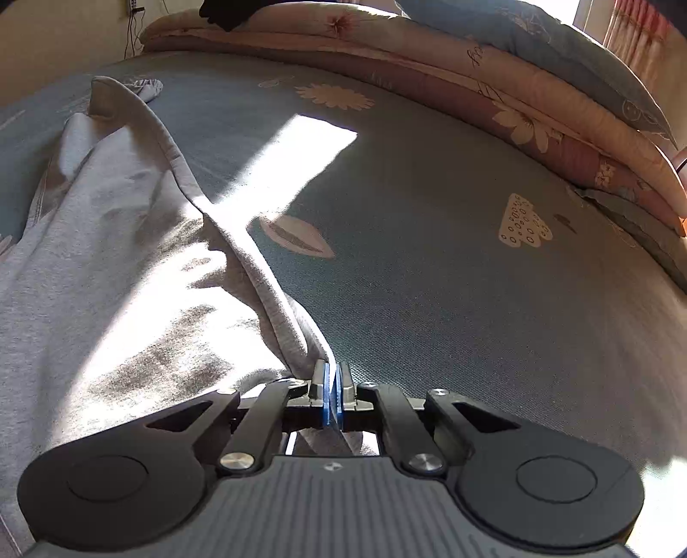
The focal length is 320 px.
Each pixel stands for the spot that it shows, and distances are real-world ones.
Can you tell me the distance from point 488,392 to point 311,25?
0.850 m

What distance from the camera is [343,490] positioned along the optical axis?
50 millimetres

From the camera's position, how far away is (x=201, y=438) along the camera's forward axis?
6.3 cm

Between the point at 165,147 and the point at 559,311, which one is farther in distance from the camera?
the point at 165,147

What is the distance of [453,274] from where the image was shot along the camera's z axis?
0.236 metres

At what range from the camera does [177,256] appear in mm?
188

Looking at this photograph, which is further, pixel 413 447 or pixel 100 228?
pixel 100 228

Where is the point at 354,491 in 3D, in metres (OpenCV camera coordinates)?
(0.004, 0.035, 0.050)

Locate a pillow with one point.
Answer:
(530, 47)

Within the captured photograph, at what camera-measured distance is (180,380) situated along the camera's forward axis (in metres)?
0.141

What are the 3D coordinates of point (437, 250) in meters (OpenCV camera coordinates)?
(0.086, -0.036, 0.251)

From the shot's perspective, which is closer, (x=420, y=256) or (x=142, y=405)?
(x=142, y=405)

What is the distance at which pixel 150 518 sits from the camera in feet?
0.121

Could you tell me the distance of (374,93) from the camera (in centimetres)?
56.0

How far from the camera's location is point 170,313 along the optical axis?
0.530 ft

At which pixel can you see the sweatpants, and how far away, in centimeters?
(107,258), 19.2 centimeters

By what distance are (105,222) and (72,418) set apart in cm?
17.4

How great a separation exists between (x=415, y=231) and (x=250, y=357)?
17.7 cm

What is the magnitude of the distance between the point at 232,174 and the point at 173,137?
13.4cm
